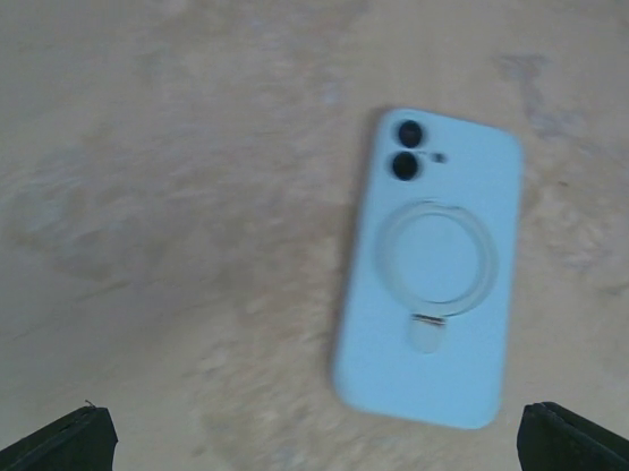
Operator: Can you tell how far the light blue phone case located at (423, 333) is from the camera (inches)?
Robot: 8
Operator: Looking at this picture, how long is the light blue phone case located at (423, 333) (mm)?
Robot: 150
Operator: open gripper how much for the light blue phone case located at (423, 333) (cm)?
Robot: 8
